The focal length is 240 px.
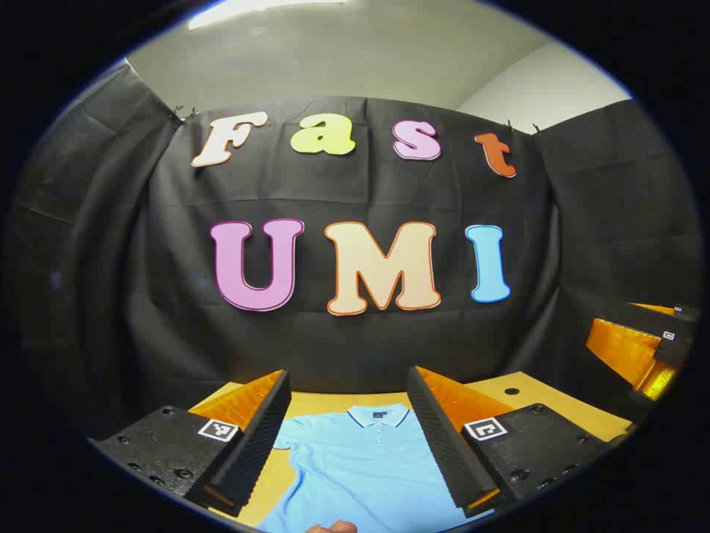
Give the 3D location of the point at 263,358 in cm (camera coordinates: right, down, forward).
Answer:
(-28.2, 32.2, 64.1)

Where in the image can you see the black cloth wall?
(100,259)

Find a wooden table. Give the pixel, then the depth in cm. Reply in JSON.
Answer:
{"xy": [529, 392], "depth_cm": 47.0}

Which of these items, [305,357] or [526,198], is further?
[526,198]

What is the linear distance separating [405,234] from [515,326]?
540 mm

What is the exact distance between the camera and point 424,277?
0.67m

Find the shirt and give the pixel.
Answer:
(363, 467)

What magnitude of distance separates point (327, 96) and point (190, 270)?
997mm

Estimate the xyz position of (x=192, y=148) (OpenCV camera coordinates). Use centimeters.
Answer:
(-71.3, -59.8, 73.4)

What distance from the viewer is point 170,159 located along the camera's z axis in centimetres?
71.1

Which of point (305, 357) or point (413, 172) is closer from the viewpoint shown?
point (305, 357)

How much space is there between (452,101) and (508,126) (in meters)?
1.36

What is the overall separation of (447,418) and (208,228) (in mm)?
828

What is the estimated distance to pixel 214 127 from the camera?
2.527 feet

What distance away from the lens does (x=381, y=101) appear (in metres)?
0.81

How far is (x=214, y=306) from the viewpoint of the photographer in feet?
2.10

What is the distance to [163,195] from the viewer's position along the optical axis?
67.4 cm

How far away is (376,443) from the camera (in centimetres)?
37.9

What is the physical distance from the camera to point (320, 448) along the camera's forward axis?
35.6cm

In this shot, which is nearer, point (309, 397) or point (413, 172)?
point (309, 397)
